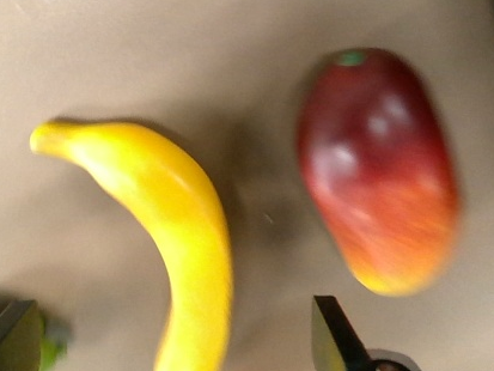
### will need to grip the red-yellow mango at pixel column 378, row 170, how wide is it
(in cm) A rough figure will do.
6 cm

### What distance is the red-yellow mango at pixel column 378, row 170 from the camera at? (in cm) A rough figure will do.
18 cm

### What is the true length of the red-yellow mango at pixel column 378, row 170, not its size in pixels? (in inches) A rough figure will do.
5 in

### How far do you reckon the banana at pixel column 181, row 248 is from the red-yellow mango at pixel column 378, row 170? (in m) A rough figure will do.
0.10 m

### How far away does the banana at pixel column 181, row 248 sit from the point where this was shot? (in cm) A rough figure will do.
22 cm

